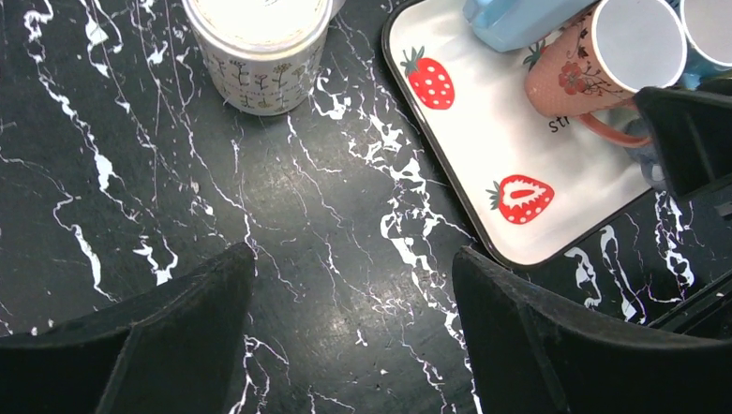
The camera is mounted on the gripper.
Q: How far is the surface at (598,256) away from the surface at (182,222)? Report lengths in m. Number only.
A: 0.383
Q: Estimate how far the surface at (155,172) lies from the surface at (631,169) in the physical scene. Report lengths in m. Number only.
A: 0.442
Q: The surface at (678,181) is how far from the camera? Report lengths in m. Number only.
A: 0.249
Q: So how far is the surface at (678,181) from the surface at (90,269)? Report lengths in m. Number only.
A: 0.408
